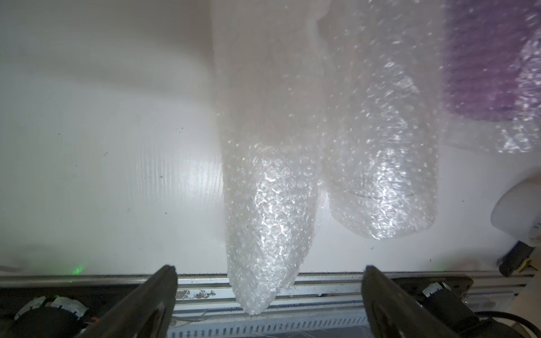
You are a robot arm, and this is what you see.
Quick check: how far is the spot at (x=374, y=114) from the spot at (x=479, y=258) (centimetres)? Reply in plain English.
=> About 47.2 centimetres.
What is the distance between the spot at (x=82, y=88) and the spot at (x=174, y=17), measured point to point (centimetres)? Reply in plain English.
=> About 9.9 centimetres apart.
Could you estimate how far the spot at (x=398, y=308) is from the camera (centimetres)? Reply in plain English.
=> The camera is 6.9 centimetres from the spot at (x=398, y=308).
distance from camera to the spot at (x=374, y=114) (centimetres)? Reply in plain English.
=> It's roughly 13.7 centimetres from the lens.
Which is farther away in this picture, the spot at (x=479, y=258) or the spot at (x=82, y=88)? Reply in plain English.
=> That's the spot at (x=479, y=258).
